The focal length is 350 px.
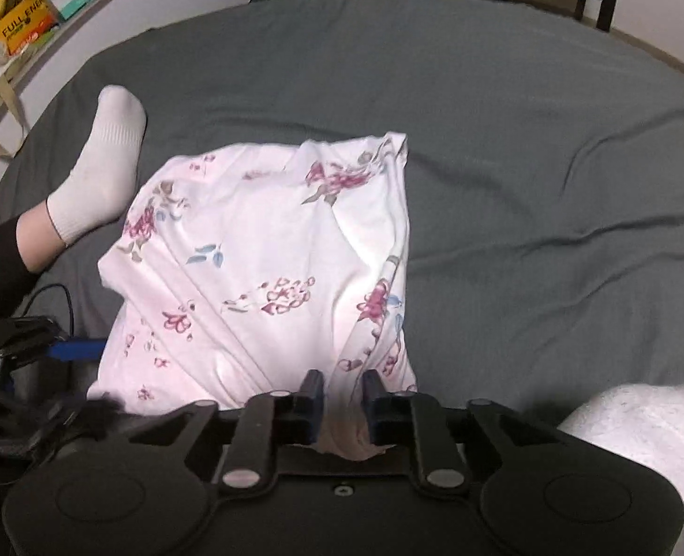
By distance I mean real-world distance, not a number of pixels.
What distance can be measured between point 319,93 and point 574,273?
28.6 centimetres

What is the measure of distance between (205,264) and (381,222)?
0.095m

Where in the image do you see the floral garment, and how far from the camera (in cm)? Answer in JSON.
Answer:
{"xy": [262, 253], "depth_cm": 17.1}

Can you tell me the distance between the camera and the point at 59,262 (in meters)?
0.343

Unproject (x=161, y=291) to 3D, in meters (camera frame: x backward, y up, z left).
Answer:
(-0.192, -0.007, 0.108)

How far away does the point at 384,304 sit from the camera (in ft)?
0.466

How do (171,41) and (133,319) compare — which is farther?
(171,41)

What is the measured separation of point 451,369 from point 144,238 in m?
0.219

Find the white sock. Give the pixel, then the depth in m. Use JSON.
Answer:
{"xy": [103, 159], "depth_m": 0.332}

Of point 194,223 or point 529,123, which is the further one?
point 529,123

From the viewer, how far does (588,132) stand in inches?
9.67

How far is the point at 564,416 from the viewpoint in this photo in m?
0.180

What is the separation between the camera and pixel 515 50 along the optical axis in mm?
299

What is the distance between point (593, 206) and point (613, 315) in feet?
0.287

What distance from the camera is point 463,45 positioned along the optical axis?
12.35 inches

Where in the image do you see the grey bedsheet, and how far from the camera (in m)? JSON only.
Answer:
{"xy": [525, 159], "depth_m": 0.249}

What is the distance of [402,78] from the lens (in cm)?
30.9

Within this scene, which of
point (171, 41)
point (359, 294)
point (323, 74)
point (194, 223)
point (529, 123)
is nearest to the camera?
point (359, 294)

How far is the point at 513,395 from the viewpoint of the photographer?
7.68 inches

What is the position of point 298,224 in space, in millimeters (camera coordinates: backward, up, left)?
(-169, 26, 21)
